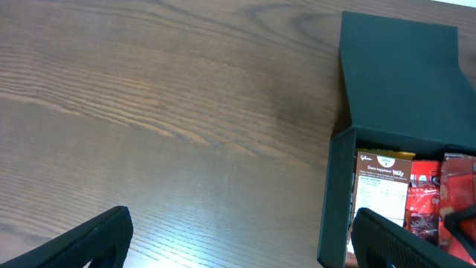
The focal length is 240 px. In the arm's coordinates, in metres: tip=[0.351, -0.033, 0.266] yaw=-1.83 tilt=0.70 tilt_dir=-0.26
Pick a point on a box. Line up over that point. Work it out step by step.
Box: at (410, 91)
Going straight down, the gripper lands at: (238, 201)
Gap right in the picture ≈ 0.251 m
Gap up in the picture ≈ 0.160 m
Picture right, in the arm's axes = (cos(yaw), sin(yaw)) = (cos(-1.83), sin(-1.83)) = (-0.256, -0.967)
Picture up, in the arm's axes = (-sin(yaw), cos(yaw)) = (0.967, -0.256)
Move = gap right × picture right + gap up × picture up = 0.251 × (-0.256, -0.967) + 0.160 × (0.967, -0.256) = (0.090, -0.284) m
New position = tip + move = (0.351, -0.033) + (0.090, -0.284) = (0.441, -0.317) m
Distance to move = √(0.090² + (-0.284)²) = 0.298 m
Lined up before moving (within 0.02 m)? 0.298 ≥ 0.02, so no
